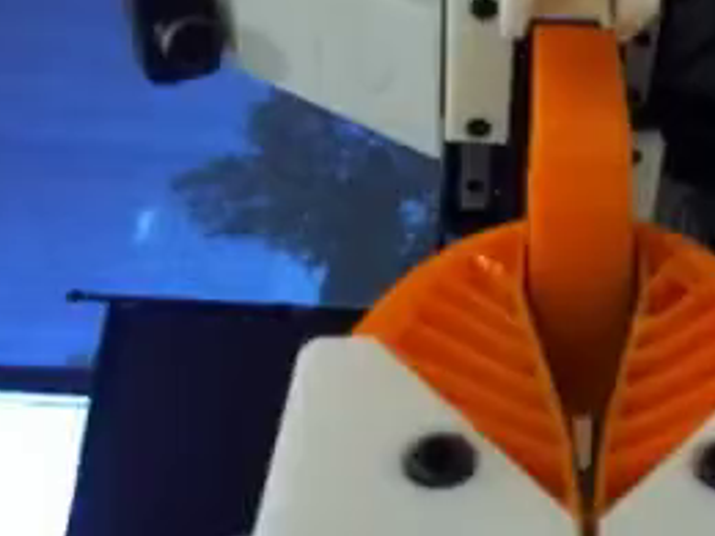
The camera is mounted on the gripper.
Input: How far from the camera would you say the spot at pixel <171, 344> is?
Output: 2.33 m.
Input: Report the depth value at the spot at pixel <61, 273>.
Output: 2.74 m.
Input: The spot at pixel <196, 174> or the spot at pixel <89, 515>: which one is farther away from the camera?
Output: The spot at pixel <196, 174>.
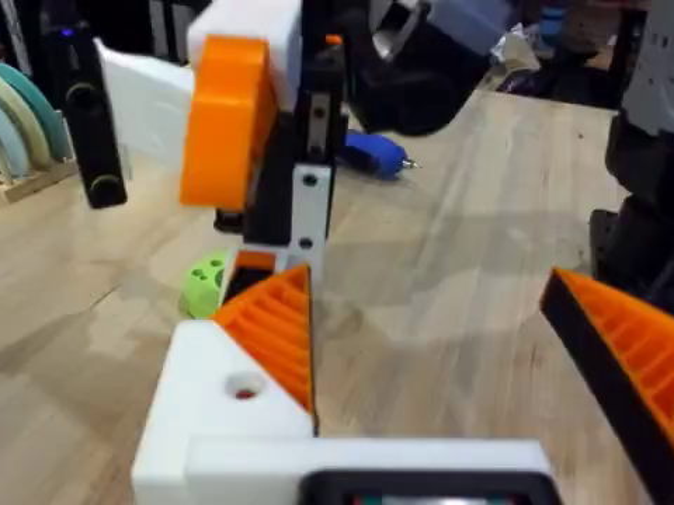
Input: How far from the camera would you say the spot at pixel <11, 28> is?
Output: 2.57 m.
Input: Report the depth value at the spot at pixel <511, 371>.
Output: 0.38 m.
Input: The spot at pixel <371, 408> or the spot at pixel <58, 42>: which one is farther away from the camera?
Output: The spot at pixel <371, 408>.
